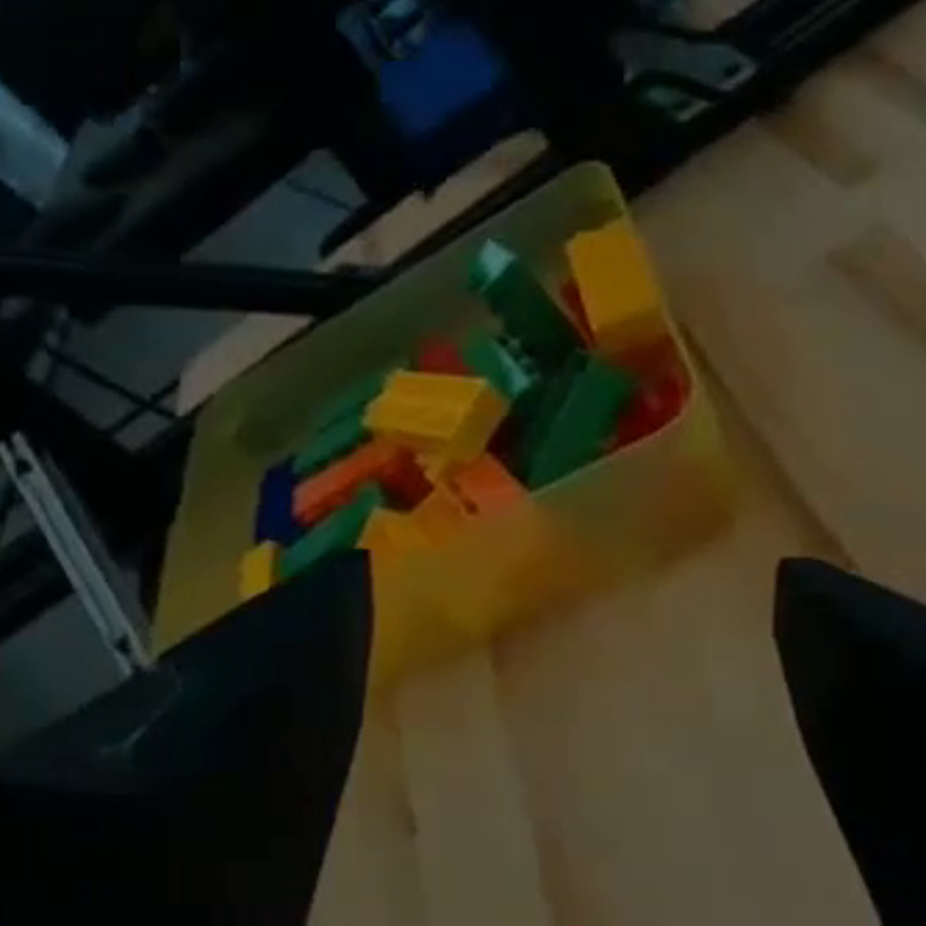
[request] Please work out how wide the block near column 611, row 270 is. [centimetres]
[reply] 2.9 centimeters
